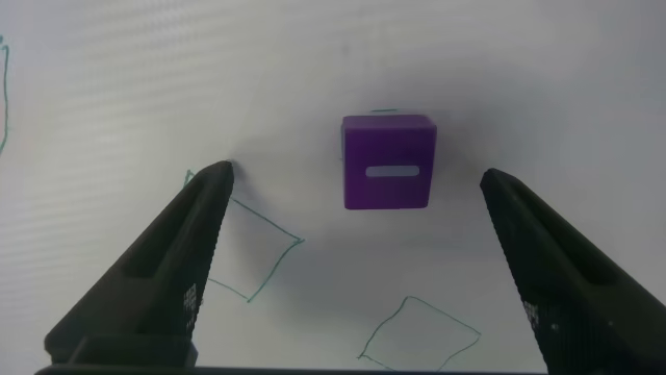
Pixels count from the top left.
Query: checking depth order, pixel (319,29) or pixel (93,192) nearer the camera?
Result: Pixel (319,29).
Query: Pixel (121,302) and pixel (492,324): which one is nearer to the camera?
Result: Pixel (121,302).
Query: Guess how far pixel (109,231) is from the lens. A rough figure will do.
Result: About 14 cm.
